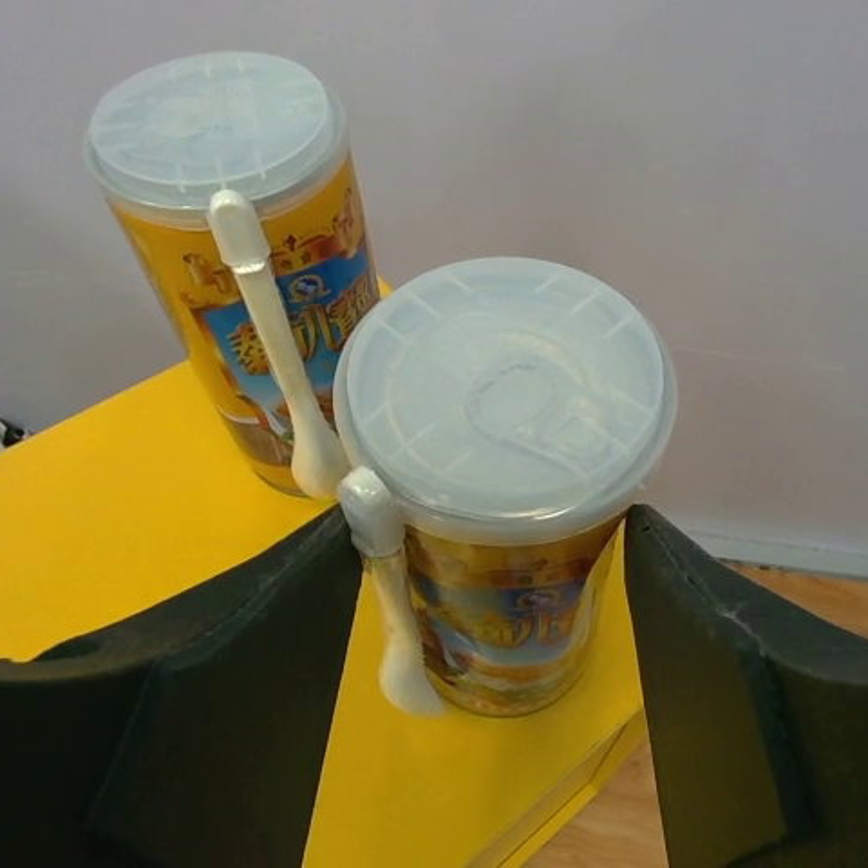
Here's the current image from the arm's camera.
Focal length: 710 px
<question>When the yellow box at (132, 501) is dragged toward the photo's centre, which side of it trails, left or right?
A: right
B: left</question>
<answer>B</answer>
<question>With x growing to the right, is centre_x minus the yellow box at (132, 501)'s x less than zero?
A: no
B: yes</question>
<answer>A</answer>
